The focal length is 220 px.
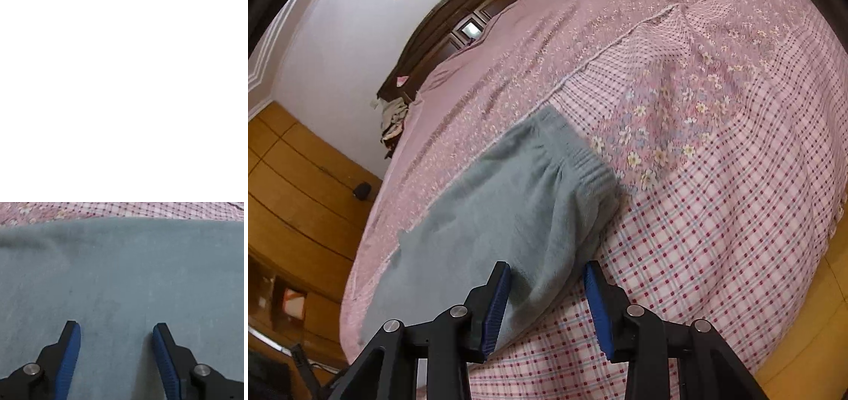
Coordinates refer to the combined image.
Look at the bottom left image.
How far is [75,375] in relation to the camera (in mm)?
118

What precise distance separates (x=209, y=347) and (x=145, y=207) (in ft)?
0.423

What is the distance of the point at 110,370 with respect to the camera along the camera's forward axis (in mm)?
121

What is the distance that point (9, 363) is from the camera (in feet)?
0.391

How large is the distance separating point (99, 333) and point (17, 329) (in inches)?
2.08

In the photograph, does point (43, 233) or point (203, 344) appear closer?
point (203, 344)

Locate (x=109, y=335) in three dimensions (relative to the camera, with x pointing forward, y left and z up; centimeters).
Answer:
(13.1, 0.7, -2.1)

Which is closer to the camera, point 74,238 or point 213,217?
point 74,238

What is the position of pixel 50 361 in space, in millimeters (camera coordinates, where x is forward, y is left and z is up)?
(85, 29, -26)

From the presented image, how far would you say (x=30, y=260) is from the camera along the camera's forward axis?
0.149 metres

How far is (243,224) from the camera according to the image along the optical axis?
19.2 centimetres

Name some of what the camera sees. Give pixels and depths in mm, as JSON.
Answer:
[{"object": "grey pants", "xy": [142, 277], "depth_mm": 151}]

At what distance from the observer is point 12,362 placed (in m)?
0.119

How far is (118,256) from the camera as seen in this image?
15.6 centimetres

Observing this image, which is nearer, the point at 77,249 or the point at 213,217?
the point at 77,249

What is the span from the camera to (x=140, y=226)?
16.9 cm

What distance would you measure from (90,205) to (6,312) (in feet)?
0.361

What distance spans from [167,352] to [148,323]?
44 millimetres
